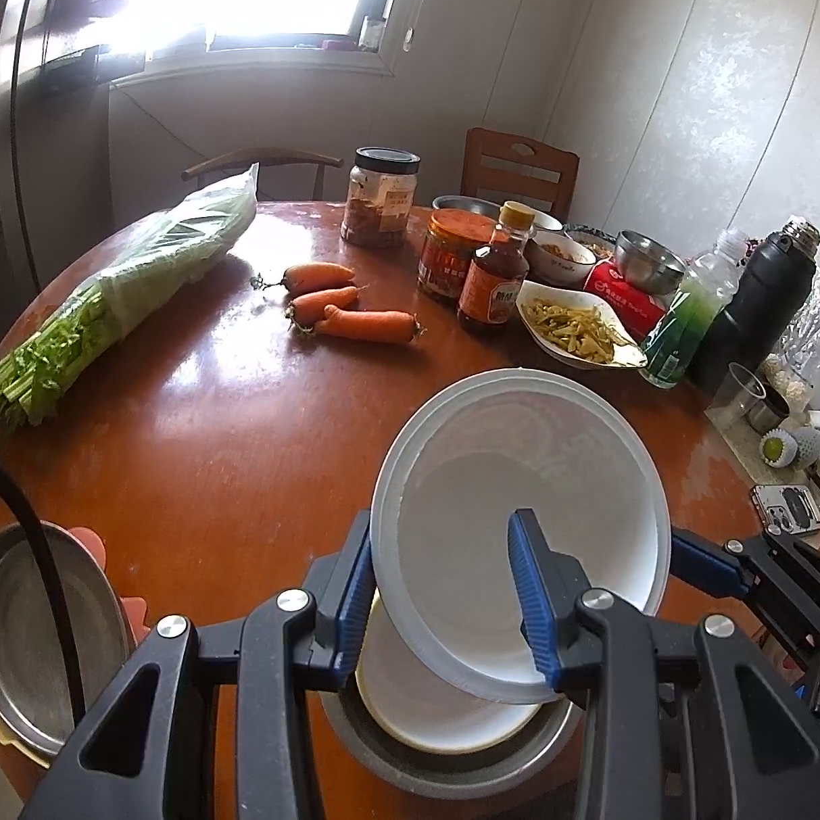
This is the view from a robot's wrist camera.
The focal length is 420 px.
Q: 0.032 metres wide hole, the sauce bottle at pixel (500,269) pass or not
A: No
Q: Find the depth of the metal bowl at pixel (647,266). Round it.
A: About 50 centimetres
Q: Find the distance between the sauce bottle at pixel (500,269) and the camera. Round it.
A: About 41 centimetres
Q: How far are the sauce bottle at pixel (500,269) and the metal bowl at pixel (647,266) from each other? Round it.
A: About 24 centimetres
